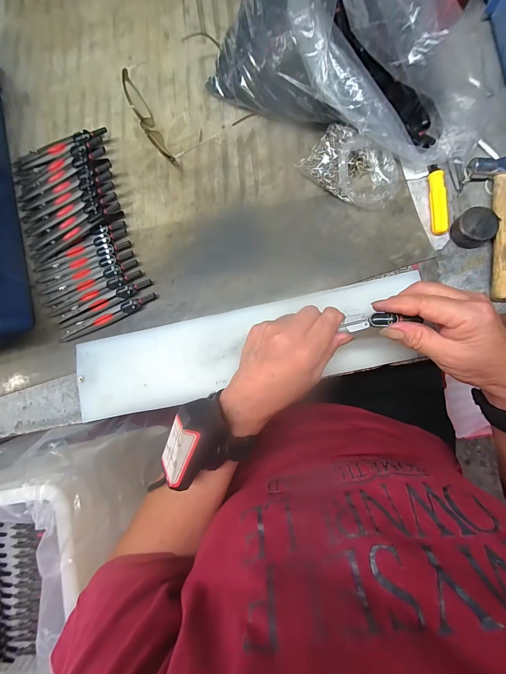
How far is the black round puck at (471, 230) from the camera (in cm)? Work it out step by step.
Edge pixels: (450, 227), (498, 227)
Physical size parallel to the image plane ≈ 5.3 cm
Size in the image = 498 − 450 = 48 px
Focal length ≈ 290 px
Depth = focal length × physical size / size in the image = 290 × 5.3 / 48 = 32.0 cm
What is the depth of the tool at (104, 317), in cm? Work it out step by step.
Edge pixels: (61, 340), (156, 294)
Physical size parallel to the image plane ≈ 12.7 cm
Size in the image = √((156 − 61)² + (340 − 294)²) = 106 px
Depth = focal length × physical size / size in the image = 290 × 12.7 / 106 = 34.7 cm
